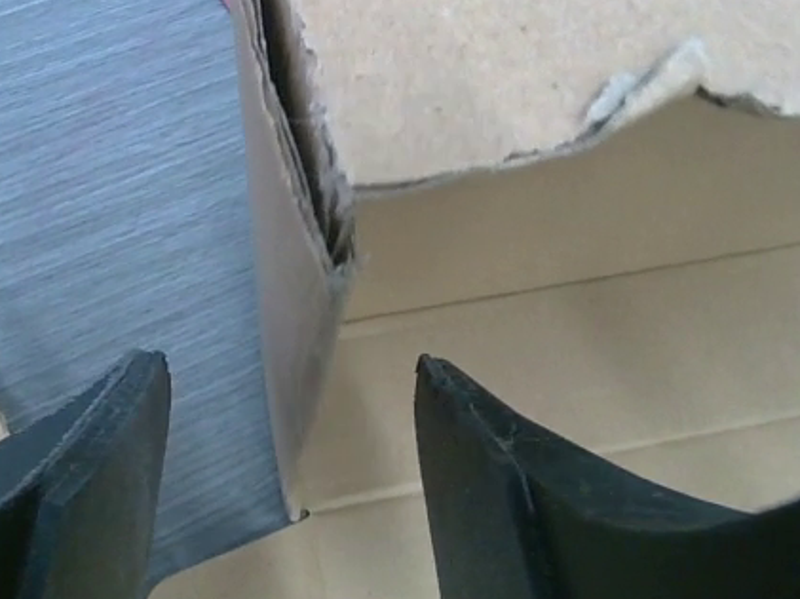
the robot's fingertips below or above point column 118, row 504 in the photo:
Above.
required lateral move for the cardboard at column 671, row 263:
Right.
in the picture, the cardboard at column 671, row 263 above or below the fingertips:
Above.
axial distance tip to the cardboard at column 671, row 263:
92 mm.
